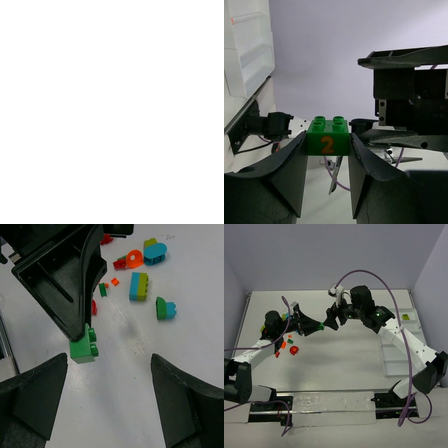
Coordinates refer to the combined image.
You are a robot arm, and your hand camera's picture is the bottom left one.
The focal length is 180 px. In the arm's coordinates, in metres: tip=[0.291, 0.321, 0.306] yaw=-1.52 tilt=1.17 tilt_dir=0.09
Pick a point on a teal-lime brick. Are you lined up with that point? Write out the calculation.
Teal-lime brick: pixel (139, 285)
Going straight down, the gripper lands at: (126, 378)
Offset right in the image ≈ 0.038 m
Offset up in the image ≈ 0.222 m
Image right, in the arm's axes = (cos(yaw), sin(yaw)) = (cos(-1.52), sin(-1.52)) = (0.051, -0.999)
Image up, in the arm's axes = (-sin(yaw), cos(yaw)) = (0.999, 0.051)
Move = offset right × image right + offset up × image up = 0.038 × (0.051, -0.999) + 0.222 × (0.999, 0.051) = (0.224, -0.027) m
New position = tip + move = (0.291, 0.321) + (0.224, -0.027) = (0.515, 0.294) m
Length of the move = √(0.224² + (-0.027)²) = 0.226 m
Lined up (within 0.02 m)? 0.226 ≥ 0.02, so no
